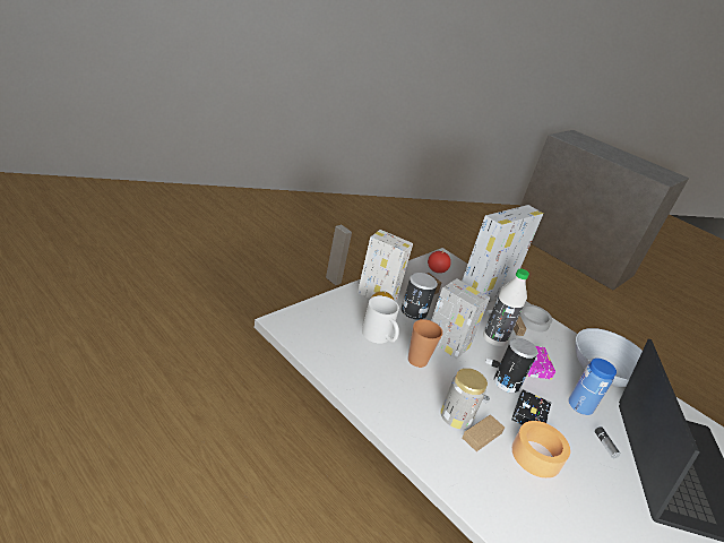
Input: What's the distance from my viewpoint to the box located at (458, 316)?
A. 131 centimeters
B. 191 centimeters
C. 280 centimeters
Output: A.
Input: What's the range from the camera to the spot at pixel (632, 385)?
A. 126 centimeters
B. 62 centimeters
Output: A.
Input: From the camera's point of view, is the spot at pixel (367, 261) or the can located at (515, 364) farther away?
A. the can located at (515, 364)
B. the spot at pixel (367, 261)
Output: B.
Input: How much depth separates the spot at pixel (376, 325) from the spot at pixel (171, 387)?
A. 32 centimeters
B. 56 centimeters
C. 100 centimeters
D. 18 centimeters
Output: C.
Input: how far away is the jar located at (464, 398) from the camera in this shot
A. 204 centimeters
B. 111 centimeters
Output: B.
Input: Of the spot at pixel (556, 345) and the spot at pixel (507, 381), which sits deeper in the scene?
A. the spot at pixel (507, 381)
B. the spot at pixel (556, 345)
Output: B.
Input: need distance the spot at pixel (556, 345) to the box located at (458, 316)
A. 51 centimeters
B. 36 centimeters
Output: B.
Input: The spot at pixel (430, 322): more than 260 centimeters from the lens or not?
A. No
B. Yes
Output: A.
